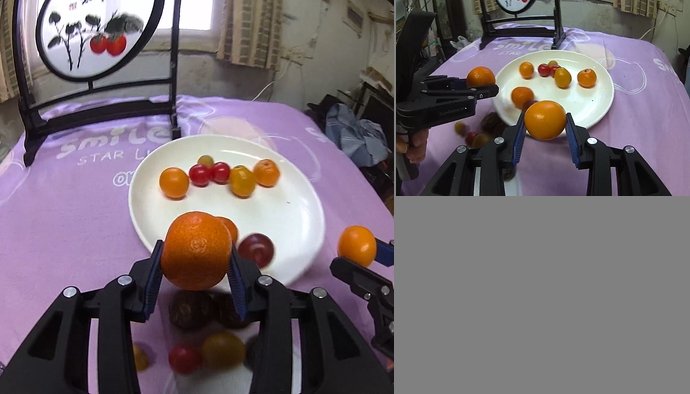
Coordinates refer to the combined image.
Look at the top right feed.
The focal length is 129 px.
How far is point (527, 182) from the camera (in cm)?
14.4
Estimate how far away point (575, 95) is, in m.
0.26
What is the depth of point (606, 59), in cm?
33.9
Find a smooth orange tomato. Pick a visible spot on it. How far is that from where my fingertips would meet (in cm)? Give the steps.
Where the fingertips would meet: at (547, 119), depth ~ 12.9 cm
Smooth orange tomato: at (545, 120), depth ~ 10.3 cm
Ahead = object depth - fingertip depth = 10.3 - 12.9 = -2.6 cm
Right of the fingertips ~ -0.2 cm
Down from the fingertips ~ -0.7 cm
Total distance = sqrt(ahead**2 + right**2 + down**2) = sqrt((-2.6)**2 + (-0.2)**2 + (-0.7)**2) = 2.7 cm
